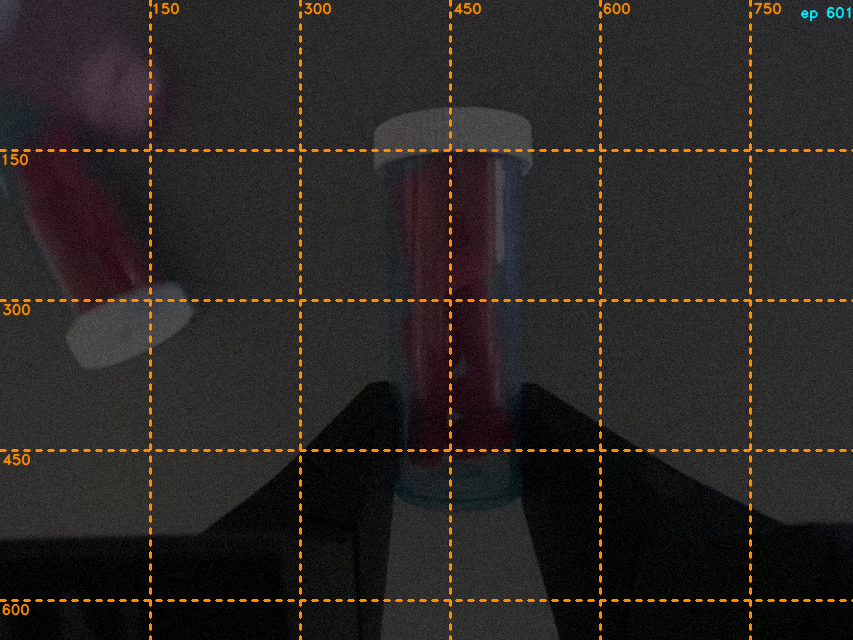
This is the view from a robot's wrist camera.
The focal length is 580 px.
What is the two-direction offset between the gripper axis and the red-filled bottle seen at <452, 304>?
Left by 0.4 centimetres and up by 2.5 centimetres

